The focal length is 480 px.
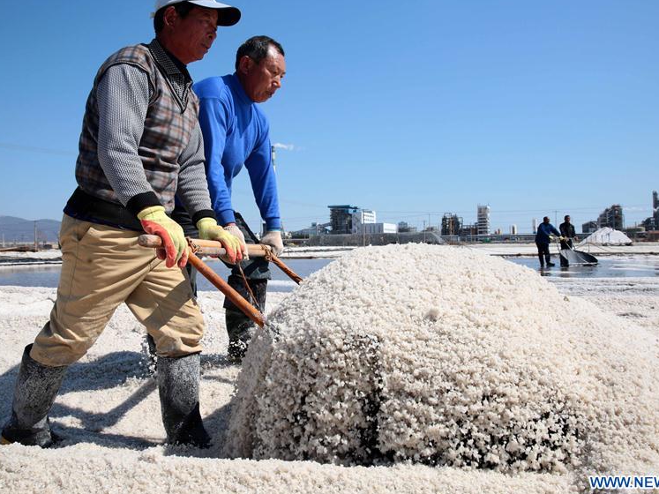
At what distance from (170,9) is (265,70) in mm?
956

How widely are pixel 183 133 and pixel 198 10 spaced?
526mm

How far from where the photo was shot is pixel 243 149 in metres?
3.18

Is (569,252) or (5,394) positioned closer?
(5,394)

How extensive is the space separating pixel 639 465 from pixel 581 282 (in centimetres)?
792

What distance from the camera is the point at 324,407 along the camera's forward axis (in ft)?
4.96

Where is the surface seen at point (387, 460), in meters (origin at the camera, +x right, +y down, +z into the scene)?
(0.18, 0.65, 1.47)

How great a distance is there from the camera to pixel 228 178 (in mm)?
3173

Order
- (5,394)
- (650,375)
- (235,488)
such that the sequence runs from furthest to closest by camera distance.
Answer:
(5,394) → (650,375) → (235,488)

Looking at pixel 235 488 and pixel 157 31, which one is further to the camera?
pixel 157 31

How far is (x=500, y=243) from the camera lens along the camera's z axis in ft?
107

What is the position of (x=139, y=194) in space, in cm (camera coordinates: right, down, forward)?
(-70, -19, 177)

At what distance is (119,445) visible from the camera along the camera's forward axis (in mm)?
2056

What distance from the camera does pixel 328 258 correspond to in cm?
1937

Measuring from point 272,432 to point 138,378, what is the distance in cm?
179

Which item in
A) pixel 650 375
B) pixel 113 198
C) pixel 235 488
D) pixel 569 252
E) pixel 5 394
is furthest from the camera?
pixel 569 252

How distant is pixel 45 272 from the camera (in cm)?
1273

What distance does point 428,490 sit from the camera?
130 cm

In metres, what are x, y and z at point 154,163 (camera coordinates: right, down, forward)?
(-0.73, -0.35, 2.03)

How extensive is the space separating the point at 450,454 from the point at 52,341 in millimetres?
1505

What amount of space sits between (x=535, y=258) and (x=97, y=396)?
17.4 meters

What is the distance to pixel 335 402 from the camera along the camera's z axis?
1.51 metres
